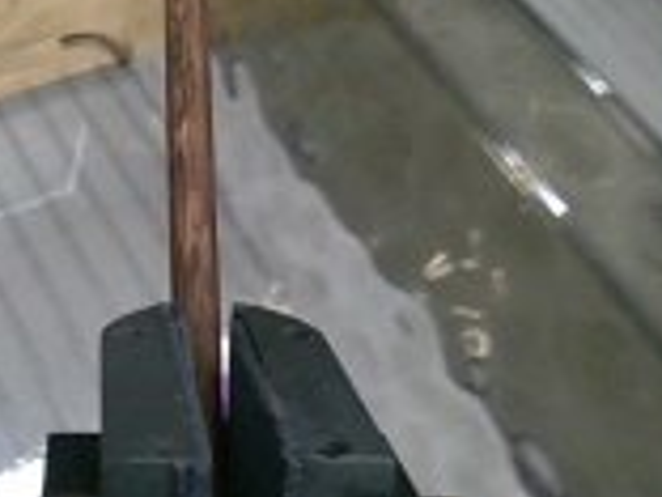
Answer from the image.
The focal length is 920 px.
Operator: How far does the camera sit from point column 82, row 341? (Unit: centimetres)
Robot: 19 cm.
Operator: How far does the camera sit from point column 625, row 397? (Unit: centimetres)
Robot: 15 cm.
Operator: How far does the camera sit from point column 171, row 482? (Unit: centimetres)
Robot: 8 cm.
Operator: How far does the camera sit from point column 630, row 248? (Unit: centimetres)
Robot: 17 cm.
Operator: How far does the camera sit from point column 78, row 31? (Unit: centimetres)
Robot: 23 cm.
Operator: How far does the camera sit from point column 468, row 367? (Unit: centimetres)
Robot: 17 cm.
